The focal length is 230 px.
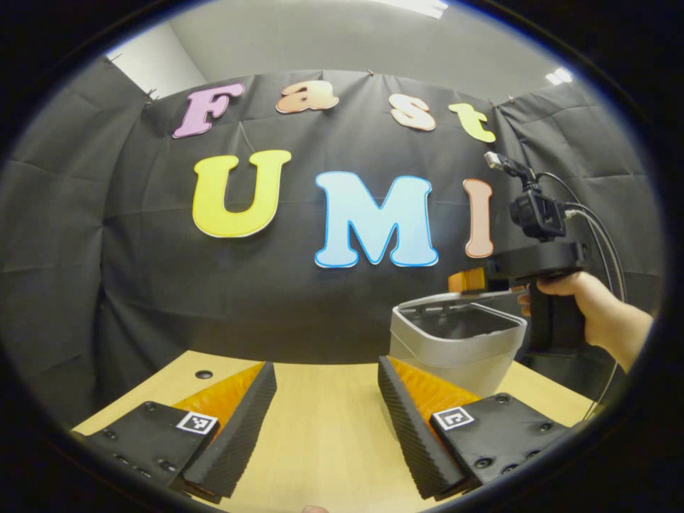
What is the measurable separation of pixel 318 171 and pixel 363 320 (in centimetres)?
58.0

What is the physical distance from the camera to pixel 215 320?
2.138ft

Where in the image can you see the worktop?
[323, 442]

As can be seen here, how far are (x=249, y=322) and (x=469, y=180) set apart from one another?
103.3 centimetres

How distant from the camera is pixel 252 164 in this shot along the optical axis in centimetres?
68.3

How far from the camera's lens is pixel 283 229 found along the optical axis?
0.690 m

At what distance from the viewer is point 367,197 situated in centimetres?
72.0

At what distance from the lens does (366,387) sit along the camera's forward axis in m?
0.561

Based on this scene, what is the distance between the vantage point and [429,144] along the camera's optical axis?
2.565 ft

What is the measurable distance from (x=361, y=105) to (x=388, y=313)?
924 millimetres

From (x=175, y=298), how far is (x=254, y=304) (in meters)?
0.305

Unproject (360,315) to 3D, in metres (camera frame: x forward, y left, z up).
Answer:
(0.719, -0.062, -0.220)

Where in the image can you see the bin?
[455, 342]

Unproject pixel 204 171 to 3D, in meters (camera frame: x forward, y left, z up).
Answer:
(0.646, 0.479, 0.347)

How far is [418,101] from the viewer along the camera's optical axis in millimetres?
793

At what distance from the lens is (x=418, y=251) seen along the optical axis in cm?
73.9
